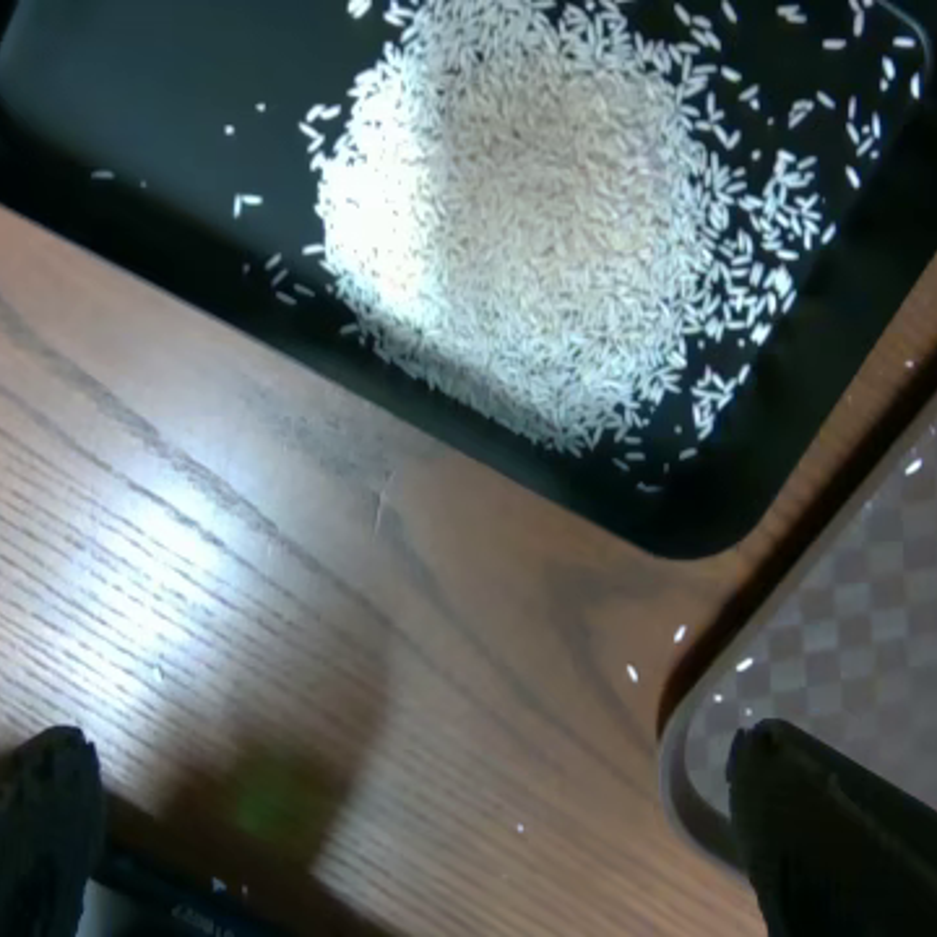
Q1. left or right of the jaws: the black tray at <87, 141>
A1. Left

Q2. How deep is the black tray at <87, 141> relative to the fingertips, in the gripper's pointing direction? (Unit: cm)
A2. Around 19.9 cm

